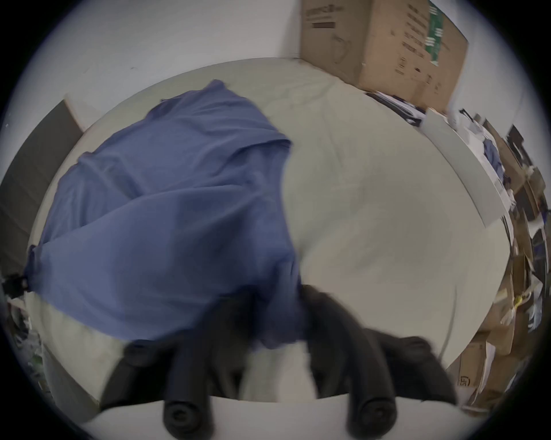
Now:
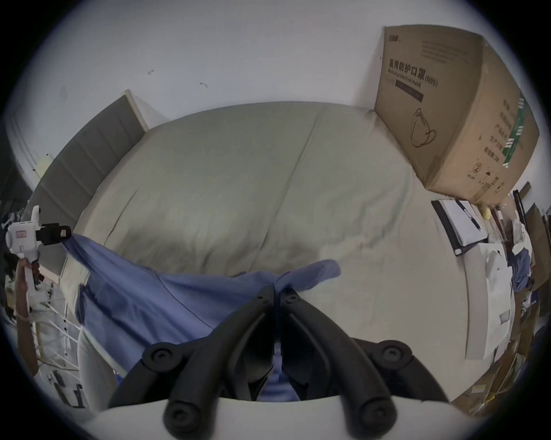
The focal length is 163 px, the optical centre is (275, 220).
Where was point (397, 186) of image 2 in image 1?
[323, 83]
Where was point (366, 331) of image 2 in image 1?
[334, 166]
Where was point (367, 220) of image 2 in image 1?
[293, 94]
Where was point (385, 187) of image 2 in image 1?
[310, 82]
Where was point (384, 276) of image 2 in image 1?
[329, 122]
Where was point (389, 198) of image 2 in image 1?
[315, 86]
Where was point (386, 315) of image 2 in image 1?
[354, 152]
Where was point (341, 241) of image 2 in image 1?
[266, 105]
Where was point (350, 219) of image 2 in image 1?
[274, 95]
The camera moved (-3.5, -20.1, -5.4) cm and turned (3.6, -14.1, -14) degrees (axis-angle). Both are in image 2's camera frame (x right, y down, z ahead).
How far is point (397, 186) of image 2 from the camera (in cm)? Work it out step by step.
In image 1: (323, 83)
Lens distortion: too large to triangulate
Depth by eye ≈ 33.7 cm
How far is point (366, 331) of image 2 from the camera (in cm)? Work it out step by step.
In image 1: (334, 166)
Lens distortion: too large to triangulate
Depth by eye ≈ 19.3 cm
